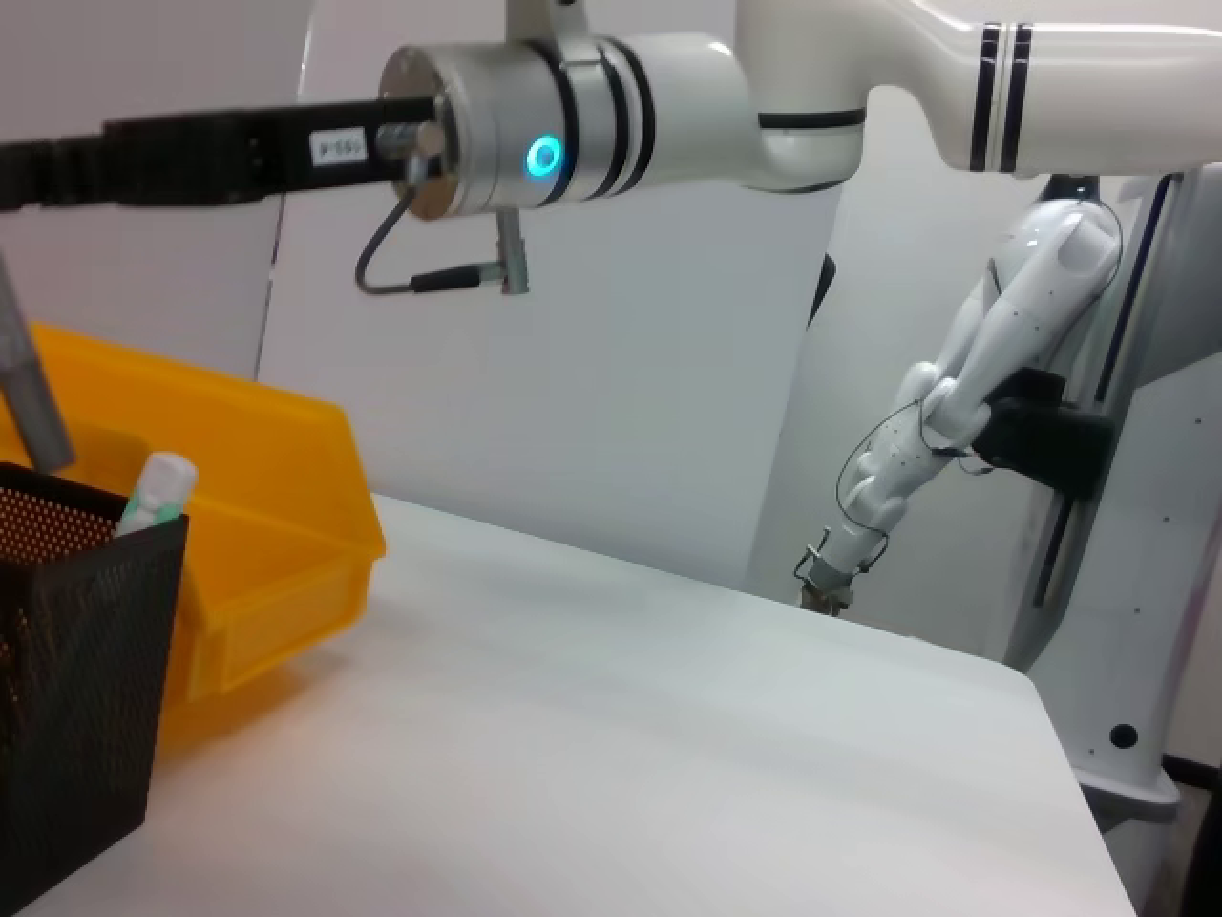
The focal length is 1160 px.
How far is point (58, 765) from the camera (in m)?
0.339
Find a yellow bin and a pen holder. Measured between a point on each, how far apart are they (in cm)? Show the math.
Yellow bin: at (251, 554), depth ≈ 54.7 cm
Pen holder: at (67, 669), depth ≈ 33.1 cm
Offset in the image plane ≈ 2.0 cm
Depth offset = 54.7 - 33.1 = 21.6 cm
Total distance = √(offset in the image plane² + depth offset²) = √(2.0² + 21.6²) = 21.7 cm
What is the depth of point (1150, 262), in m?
1.867
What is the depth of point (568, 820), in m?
0.457
